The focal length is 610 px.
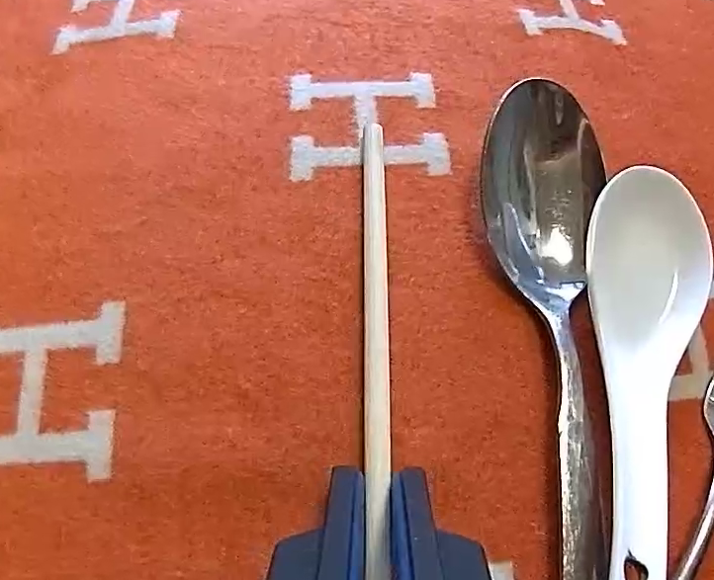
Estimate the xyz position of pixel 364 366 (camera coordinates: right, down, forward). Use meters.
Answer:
(0.002, 0.017, 0.139)

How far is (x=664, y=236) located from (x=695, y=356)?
35 millimetres

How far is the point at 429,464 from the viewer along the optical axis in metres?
0.13

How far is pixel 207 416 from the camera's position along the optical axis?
5.19 inches

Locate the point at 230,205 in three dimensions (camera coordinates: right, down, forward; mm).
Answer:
(-34, -23, 160)

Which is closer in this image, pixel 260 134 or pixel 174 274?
pixel 174 274

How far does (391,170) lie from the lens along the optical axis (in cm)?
17.0

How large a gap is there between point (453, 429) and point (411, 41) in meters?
0.14

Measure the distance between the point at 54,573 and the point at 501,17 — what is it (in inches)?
9.08

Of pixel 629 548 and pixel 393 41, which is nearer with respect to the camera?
pixel 629 548

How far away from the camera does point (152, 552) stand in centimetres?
11.6

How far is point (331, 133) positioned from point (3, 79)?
122 millimetres

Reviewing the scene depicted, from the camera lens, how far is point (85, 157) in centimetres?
16.6

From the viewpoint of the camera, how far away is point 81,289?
145 millimetres

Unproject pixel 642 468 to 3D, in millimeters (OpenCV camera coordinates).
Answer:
(64, 39, 121)

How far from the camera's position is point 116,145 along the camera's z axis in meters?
0.17

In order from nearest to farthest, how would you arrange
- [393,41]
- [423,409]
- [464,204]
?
[423,409] < [464,204] < [393,41]

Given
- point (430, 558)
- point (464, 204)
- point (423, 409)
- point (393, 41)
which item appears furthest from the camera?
point (393, 41)

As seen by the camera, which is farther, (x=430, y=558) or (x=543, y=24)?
(x=543, y=24)

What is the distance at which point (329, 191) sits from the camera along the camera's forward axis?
16.5cm

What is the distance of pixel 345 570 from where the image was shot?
0.09m

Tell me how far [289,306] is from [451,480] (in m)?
0.06

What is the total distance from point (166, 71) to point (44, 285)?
0.274ft
